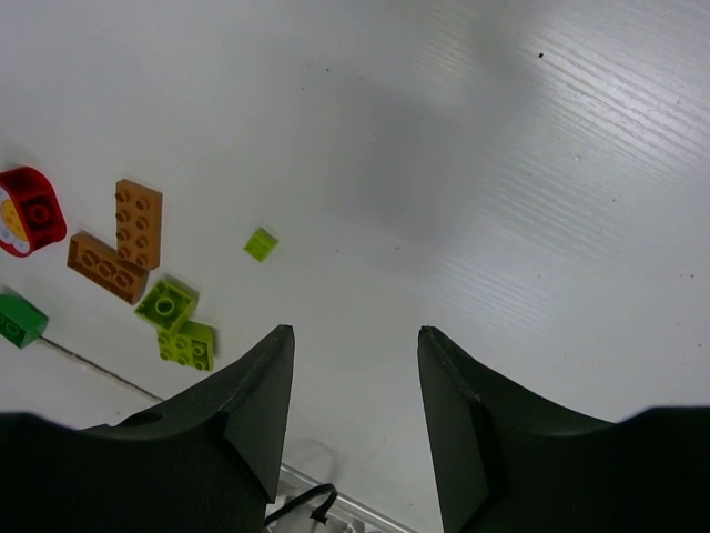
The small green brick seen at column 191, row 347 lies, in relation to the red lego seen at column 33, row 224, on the right side of it in the image.
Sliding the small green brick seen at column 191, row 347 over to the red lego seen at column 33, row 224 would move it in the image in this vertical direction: up.
